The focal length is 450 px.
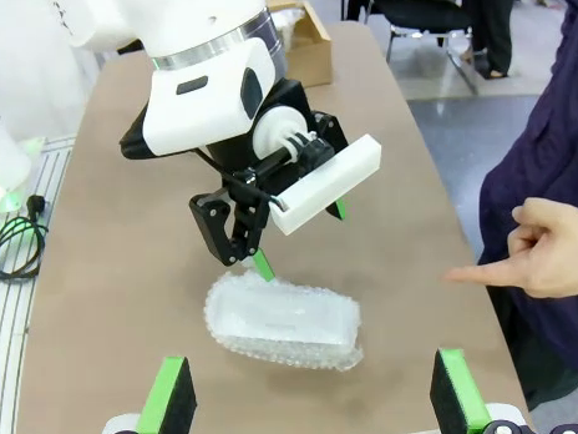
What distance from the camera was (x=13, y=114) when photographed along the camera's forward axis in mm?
1885

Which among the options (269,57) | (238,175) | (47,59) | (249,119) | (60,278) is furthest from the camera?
(47,59)

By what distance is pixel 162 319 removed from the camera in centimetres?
52.7

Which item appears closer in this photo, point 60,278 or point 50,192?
point 60,278

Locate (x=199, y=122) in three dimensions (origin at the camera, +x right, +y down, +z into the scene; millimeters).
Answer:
(-49, -52, 243)

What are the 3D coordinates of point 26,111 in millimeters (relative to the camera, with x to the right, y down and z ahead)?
(-1269, -517, 1905)

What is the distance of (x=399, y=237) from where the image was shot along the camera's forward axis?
22.68 inches

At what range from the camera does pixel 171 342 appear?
50.8cm

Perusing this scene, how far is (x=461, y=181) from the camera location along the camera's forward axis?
184.8cm

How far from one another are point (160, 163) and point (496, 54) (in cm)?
220.3

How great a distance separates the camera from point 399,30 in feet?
6.510

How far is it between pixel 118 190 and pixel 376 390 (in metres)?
0.478

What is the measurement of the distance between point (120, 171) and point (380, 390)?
517 mm

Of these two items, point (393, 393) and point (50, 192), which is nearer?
point (393, 393)

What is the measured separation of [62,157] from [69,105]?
3.971 ft

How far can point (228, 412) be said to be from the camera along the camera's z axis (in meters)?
0.450

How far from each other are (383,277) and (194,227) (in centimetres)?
26.1

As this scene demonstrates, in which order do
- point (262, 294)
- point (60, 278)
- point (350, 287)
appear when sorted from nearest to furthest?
point (262, 294), point (350, 287), point (60, 278)

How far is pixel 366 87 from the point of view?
78.9cm

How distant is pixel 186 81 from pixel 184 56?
1.8 cm

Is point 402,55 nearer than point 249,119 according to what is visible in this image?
No

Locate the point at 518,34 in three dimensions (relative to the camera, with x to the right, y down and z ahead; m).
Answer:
(1.566, -1.276, 2.675)

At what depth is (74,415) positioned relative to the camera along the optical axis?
0.452 meters
